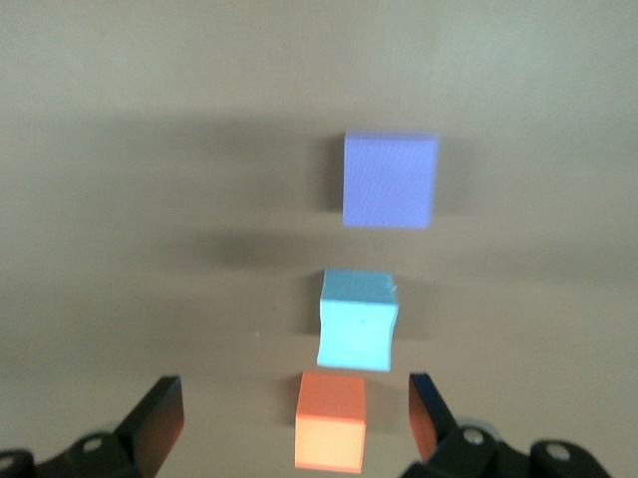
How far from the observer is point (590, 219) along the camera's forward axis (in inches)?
12.52

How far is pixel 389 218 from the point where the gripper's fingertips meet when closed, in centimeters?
14.3

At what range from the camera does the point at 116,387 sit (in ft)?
1.422

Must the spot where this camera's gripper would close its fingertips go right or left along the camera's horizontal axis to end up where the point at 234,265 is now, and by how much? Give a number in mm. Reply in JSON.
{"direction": "left", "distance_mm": 71}

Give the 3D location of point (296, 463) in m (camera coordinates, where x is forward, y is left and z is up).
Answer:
(0.365, 0.024, -0.213)

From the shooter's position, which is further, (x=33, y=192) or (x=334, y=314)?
(x=33, y=192)

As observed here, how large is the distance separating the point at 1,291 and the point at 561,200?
54.4cm

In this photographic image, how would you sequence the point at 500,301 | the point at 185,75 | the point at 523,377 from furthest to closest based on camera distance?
the point at 523,377, the point at 500,301, the point at 185,75

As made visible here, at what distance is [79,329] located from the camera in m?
0.407

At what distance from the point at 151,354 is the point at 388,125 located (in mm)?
334

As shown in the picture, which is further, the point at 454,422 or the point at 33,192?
the point at 33,192

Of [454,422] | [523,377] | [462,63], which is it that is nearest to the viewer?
[454,422]

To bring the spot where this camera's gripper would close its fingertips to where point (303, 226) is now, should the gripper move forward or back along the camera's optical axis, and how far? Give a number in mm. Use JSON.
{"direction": "forward", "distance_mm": 178}

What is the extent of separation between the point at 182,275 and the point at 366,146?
0.223 metres

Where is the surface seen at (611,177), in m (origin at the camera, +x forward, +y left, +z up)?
(0.305, -0.231, 0.050)

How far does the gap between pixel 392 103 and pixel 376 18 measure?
6.0 cm

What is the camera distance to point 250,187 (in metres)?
0.333

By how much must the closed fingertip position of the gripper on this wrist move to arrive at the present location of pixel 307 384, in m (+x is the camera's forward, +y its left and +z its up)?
(0.229, 0.003, -0.088)

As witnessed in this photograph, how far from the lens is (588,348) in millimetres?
362

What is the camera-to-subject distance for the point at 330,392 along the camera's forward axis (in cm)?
38.5

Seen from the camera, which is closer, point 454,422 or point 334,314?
point 454,422

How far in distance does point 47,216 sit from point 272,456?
1.165 ft

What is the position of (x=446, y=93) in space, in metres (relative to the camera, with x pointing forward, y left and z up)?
(0.292, -0.095, 0.112)

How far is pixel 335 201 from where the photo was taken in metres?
0.331

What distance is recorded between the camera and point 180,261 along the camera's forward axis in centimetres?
36.6

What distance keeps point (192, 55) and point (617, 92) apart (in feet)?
1.052

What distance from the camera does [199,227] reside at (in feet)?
1.153
